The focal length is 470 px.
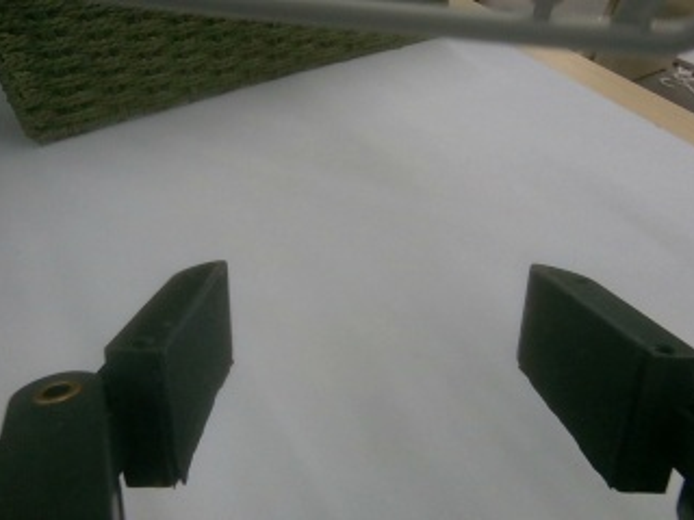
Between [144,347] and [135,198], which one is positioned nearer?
[144,347]

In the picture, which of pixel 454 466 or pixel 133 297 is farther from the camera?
pixel 133 297

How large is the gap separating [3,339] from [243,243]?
12.6 cm

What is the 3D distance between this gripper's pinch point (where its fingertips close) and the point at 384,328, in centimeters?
13.1

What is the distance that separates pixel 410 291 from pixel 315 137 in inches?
5.83

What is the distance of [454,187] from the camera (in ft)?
1.04

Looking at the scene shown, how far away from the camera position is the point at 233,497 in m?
0.18

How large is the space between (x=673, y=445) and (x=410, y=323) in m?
0.17

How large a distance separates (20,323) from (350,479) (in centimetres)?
17.4

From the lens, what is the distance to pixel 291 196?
0.981ft

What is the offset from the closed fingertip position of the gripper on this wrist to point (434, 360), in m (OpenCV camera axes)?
(0.037, 0.042, 0.117)

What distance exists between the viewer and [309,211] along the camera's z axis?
292mm

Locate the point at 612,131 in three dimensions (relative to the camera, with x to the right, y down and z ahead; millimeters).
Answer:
(208, -101, 374)

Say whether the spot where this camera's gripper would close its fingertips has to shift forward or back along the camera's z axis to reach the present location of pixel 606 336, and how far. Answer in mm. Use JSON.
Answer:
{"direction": "back", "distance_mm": 36}

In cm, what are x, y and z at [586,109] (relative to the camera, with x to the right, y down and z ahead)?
(19.8, -12.5, 39.3)

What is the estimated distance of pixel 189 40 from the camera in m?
0.33

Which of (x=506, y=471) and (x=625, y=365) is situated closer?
(x=625, y=365)

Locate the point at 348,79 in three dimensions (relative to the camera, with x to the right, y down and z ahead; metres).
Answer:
(0.001, -0.154, 0.400)

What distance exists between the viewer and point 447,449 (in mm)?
202

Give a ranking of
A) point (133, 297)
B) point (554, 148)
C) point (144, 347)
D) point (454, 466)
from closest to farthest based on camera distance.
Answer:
point (144, 347) → point (454, 466) → point (133, 297) → point (554, 148)

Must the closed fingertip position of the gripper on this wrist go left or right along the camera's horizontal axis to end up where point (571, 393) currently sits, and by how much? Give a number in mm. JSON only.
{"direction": "right", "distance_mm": 34}

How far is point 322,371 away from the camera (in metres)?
0.22

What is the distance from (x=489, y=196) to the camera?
0.31m

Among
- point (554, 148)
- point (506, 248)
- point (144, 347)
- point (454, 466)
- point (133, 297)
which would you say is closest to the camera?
point (144, 347)

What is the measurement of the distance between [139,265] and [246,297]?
6.3cm

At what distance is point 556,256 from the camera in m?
0.28

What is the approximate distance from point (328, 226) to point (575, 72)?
0.34 metres
